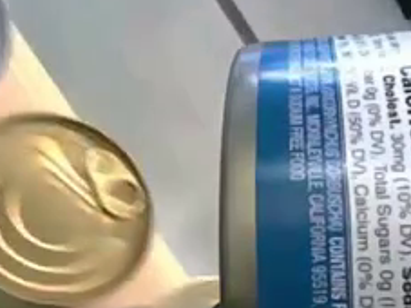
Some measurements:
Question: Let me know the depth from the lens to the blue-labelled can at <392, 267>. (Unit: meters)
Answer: 0.06 m or so.

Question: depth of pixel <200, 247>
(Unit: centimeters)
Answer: Estimated at 154 cm.

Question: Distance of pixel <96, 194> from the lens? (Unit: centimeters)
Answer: The camera is 27 cm from pixel <96, 194>.

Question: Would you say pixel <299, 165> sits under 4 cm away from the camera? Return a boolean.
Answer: false

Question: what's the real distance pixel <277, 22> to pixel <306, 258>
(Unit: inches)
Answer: It comes to 81 in.

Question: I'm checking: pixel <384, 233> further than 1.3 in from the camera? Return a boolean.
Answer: true

